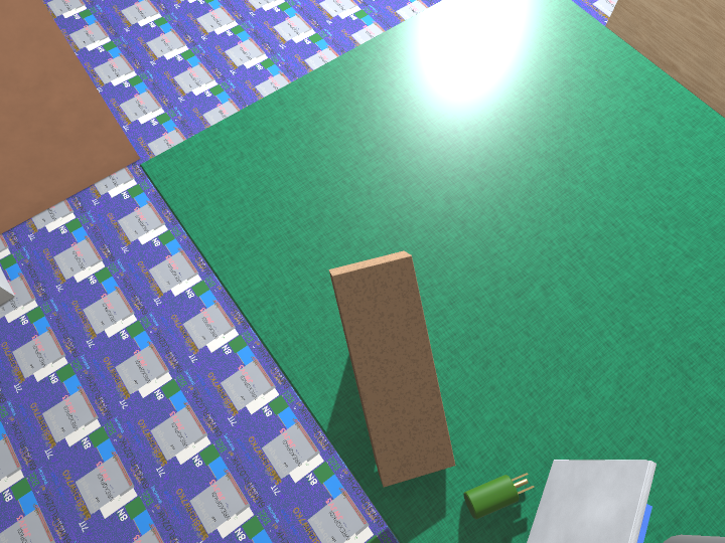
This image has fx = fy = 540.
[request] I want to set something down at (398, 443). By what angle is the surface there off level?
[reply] 36 degrees
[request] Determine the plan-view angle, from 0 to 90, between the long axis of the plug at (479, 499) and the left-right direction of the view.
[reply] 21 degrees
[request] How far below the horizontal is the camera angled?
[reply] 65 degrees
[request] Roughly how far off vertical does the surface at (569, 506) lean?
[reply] 12 degrees
